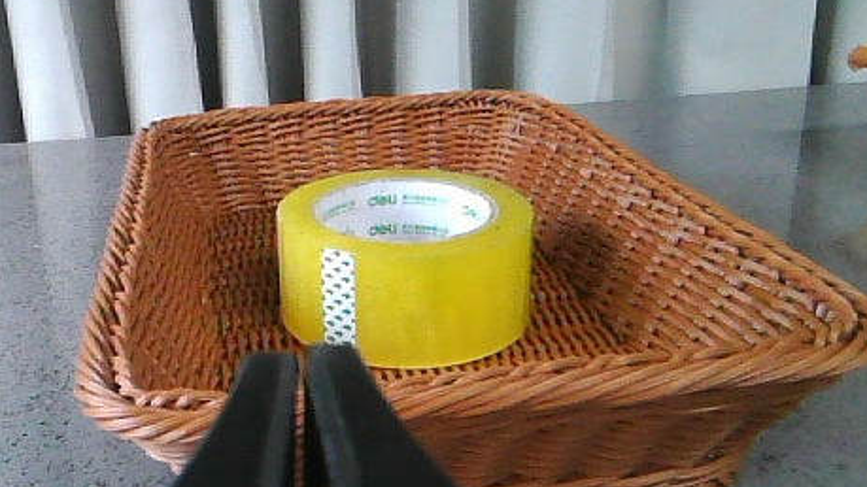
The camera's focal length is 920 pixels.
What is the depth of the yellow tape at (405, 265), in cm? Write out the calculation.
Real size ≈ 10.3 cm
Edges: (278, 268), (531, 268)
Size in pixels = 531 − 278 = 253 px
Depth = focal length × real size ÷ size in pixels = 920 × 10.3 ÷ 253 = 37.5 cm
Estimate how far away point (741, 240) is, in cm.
33.6
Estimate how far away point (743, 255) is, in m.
0.334
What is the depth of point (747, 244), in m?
0.332
